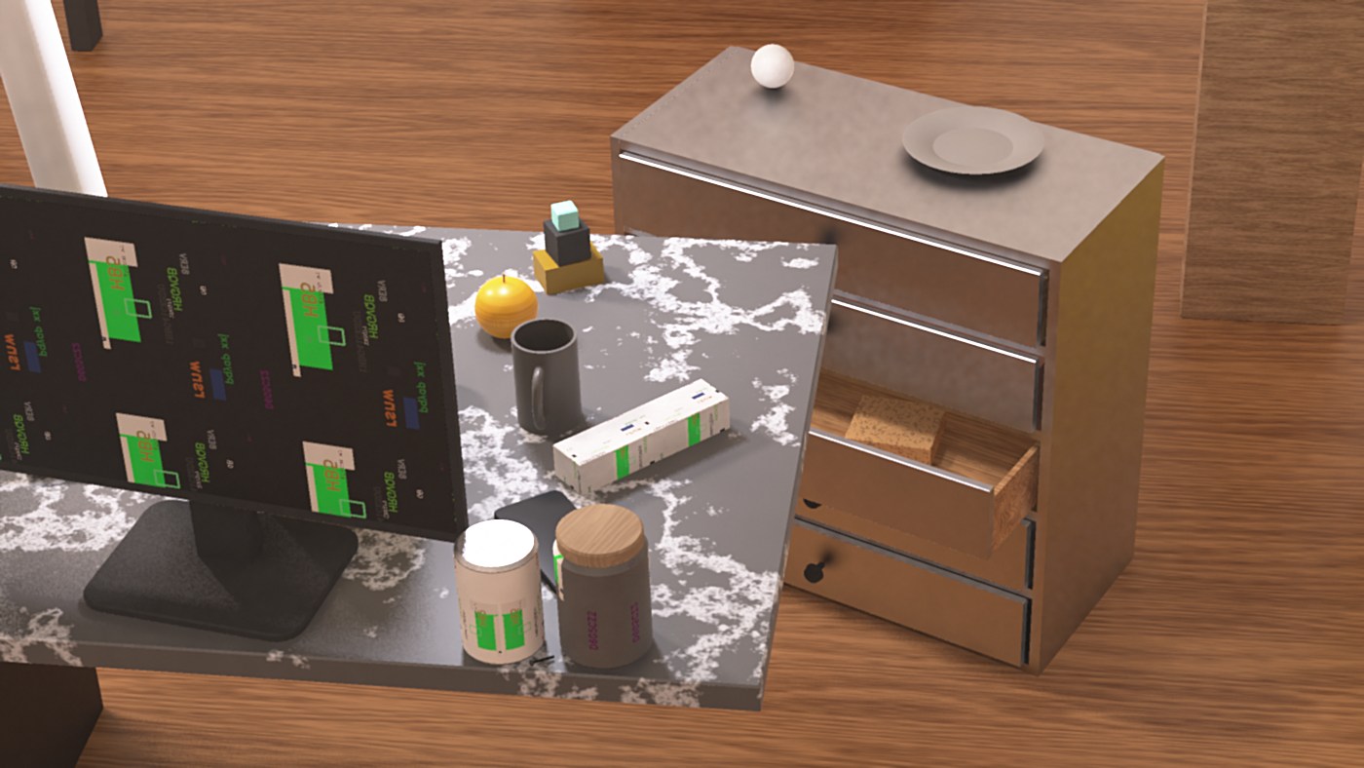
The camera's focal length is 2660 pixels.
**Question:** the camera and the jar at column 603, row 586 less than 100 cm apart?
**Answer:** No

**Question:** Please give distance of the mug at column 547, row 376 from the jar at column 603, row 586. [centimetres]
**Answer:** 38 cm

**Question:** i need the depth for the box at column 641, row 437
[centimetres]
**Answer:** 257 cm

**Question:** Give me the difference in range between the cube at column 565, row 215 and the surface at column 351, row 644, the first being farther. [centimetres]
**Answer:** 45 cm

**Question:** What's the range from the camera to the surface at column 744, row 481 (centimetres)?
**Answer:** 257 cm

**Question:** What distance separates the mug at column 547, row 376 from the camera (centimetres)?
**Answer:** 261 cm

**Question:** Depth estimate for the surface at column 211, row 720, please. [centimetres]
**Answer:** 347 cm

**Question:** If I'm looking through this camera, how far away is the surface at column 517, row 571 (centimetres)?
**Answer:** 229 cm

